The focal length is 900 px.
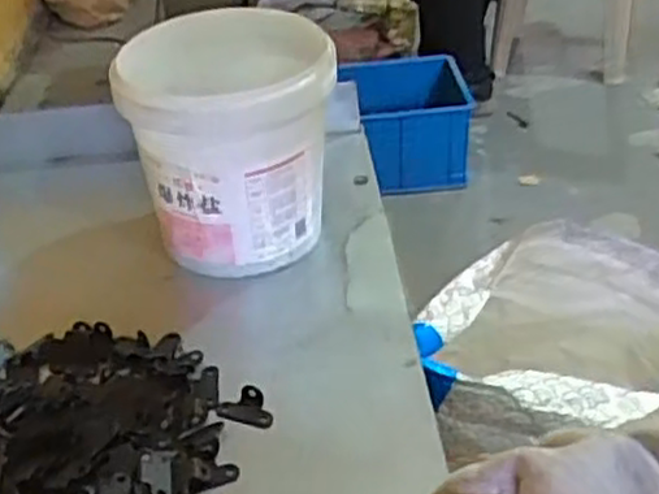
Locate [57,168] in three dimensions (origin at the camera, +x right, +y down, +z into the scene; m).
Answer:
(-0.199, -0.058, 0.646)

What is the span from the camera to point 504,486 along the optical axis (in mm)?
289

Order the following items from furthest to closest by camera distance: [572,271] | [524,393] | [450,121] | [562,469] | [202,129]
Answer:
[450,121]
[572,271]
[524,393]
[202,129]
[562,469]

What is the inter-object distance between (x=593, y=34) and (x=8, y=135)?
2.386 m

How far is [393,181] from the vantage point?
7.140 ft

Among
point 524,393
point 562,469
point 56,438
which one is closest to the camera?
point 562,469

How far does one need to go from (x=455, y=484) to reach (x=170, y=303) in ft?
0.864

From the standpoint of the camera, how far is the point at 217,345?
1.586ft

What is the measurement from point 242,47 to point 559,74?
220.6 centimetres

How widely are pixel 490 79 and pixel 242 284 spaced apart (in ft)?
6.857

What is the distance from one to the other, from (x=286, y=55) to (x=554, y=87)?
2.137 metres

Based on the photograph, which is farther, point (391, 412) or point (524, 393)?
point (524, 393)

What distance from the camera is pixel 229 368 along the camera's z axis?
0.469 meters

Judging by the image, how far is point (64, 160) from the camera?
64.9 centimetres

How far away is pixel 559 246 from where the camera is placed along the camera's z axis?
0.948m

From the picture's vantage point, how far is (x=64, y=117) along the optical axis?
0.643 m

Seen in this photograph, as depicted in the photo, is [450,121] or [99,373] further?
[450,121]

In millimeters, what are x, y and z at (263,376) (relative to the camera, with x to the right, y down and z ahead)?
(-35, 67, 464)

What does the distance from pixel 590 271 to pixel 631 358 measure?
133 millimetres

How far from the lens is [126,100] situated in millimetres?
479

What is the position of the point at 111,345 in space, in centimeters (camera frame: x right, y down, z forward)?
(-11.8, 5.3, 47.8)

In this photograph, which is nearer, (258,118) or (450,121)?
(258,118)

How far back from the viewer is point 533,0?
2.614 metres
